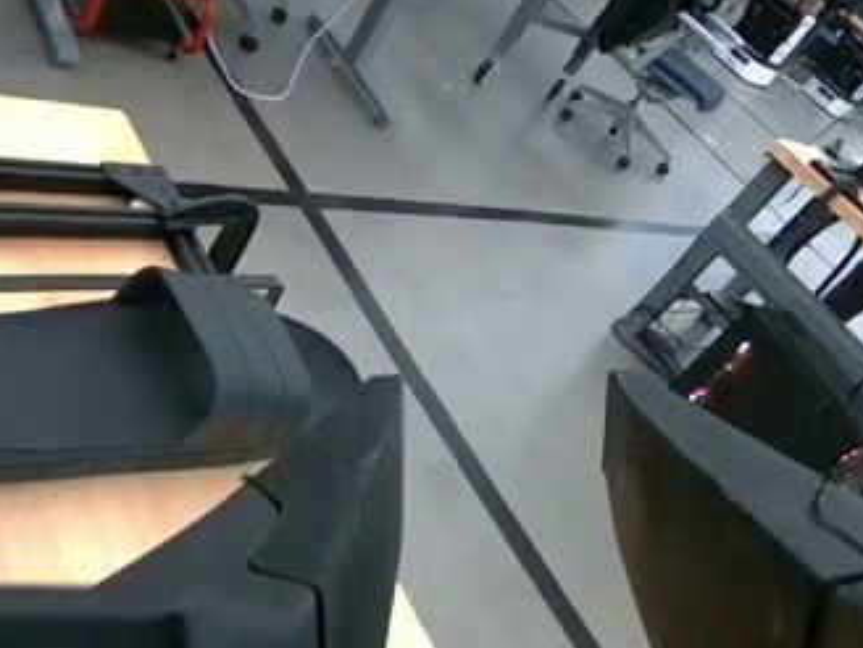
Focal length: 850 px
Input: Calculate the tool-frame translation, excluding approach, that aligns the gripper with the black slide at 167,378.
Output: It's 130 mm left and 137 mm down.
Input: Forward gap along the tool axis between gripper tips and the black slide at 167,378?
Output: Roughly 260 mm.
